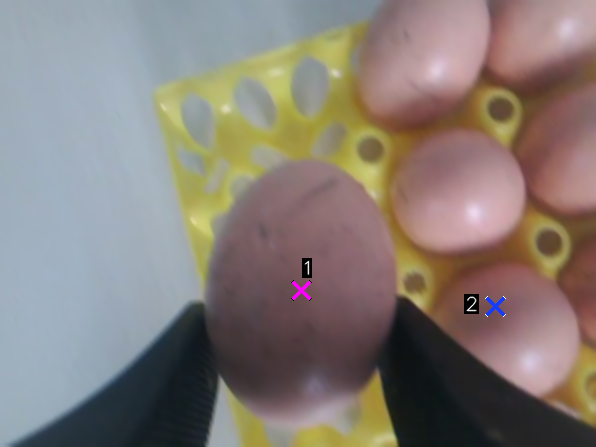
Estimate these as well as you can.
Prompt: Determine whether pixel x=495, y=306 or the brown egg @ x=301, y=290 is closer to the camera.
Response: The brown egg @ x=301, y=290.

